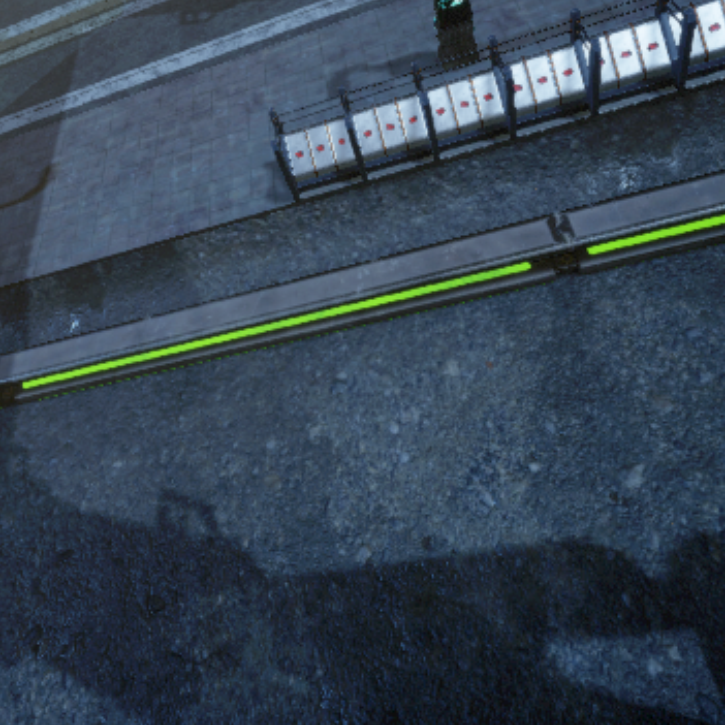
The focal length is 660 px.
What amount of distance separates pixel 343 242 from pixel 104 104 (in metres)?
7.54

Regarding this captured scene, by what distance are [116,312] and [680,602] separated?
376 inches

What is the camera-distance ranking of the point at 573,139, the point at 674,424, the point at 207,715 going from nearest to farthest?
the point at 207,715 → the point at 674,424 → the point at 573,139

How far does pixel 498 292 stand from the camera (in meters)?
10.7

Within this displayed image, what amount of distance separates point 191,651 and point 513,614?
13.6 ft

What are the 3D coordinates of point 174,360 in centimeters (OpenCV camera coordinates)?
(-332, -6, 1122)

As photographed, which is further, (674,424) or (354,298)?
(354,298)

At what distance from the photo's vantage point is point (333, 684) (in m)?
8.56

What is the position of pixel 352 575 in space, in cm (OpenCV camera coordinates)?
(-23, 272, 914)

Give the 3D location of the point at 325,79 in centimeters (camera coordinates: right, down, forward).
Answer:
(-77, -569, 1273)

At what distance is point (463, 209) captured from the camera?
36.9ft

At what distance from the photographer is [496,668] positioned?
836 centimetres

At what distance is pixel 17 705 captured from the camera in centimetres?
913

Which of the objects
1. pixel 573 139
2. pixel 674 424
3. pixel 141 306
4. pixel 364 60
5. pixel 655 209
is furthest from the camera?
pixel 364 60

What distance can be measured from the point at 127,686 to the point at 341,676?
2943mm

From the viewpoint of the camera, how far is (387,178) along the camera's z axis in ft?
36.4

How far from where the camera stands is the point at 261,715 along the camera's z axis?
854 centimetres

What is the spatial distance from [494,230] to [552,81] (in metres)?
2.55

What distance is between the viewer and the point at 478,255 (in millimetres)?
10294

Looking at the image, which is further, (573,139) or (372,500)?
(573,139)

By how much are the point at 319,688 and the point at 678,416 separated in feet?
18.4

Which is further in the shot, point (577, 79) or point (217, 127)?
point (217, 127)

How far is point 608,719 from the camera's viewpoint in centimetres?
796
